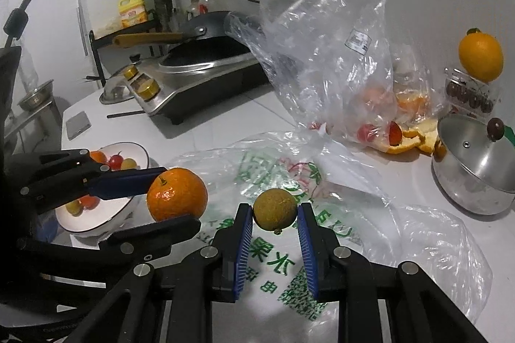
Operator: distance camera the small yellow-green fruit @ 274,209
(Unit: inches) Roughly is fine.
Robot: 5 in or so.
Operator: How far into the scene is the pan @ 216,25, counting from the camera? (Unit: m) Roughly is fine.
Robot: It's about 0.49 m away.
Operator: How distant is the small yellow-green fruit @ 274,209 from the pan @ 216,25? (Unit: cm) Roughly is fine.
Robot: My estimate is 53 cm.
